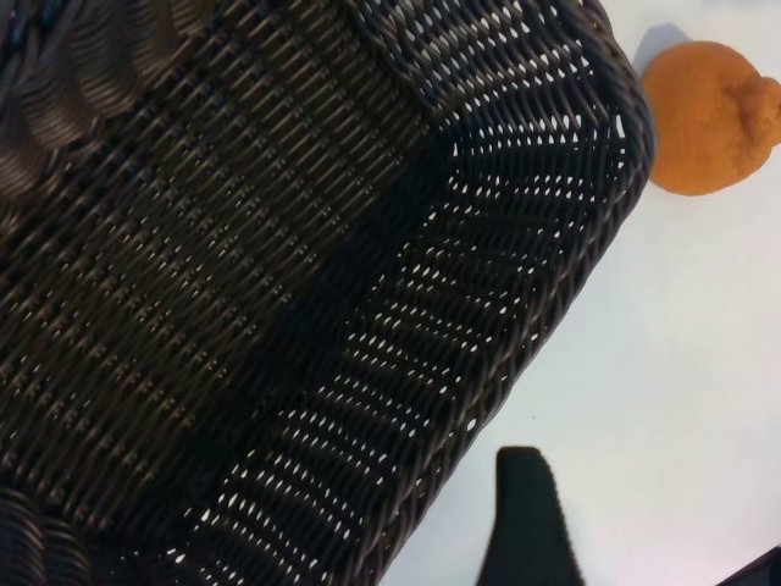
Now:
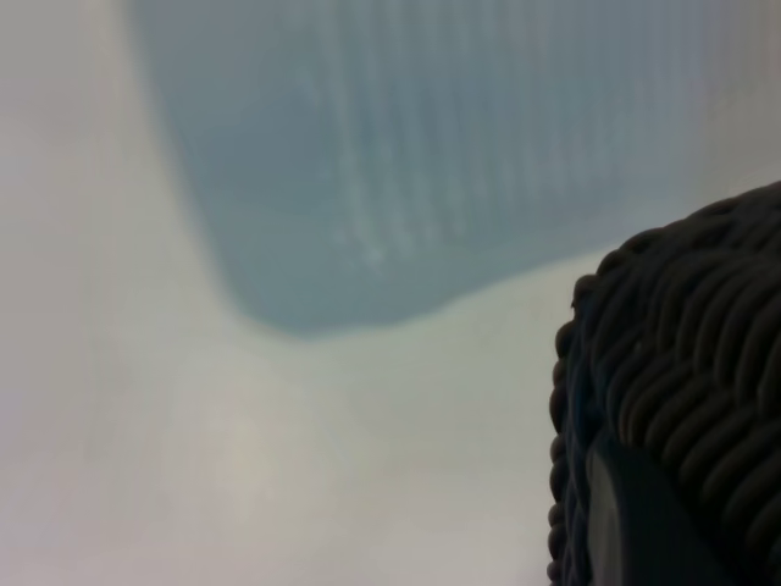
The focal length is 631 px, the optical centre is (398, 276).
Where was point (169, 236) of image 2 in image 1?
out of view
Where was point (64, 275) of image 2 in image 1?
out of view
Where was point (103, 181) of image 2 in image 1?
out of view
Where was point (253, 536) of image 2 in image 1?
out of view
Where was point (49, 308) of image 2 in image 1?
out of view
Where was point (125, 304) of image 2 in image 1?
out of view
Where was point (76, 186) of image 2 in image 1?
out of view
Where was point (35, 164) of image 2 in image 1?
out of view
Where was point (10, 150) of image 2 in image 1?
out of view
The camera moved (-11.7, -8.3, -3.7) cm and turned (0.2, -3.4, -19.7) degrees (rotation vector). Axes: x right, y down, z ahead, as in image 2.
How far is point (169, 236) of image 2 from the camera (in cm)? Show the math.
In image 1: out of view, so can't triangulate
Estimated depth ≈ 23.0 cm
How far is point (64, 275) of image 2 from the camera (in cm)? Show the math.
In image 1: out of view, so can't triangulate
Estimated depth ≈ 22.3 cm
